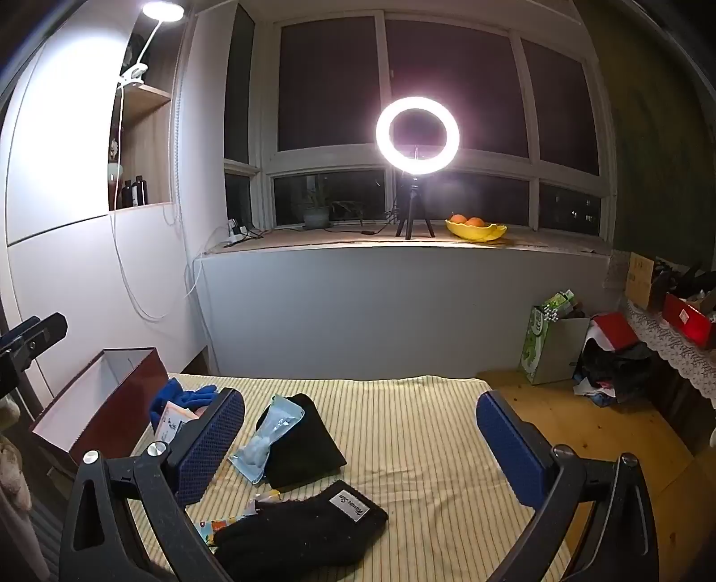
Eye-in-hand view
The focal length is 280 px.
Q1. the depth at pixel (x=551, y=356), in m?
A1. 0.711 m

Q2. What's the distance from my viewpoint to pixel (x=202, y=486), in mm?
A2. 65 mm

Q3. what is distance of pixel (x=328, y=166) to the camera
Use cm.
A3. 128.4 cm

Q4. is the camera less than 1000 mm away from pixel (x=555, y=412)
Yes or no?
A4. yes

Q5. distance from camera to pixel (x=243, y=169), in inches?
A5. 43.8 in

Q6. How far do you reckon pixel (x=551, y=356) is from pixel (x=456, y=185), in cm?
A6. 100.7 cm

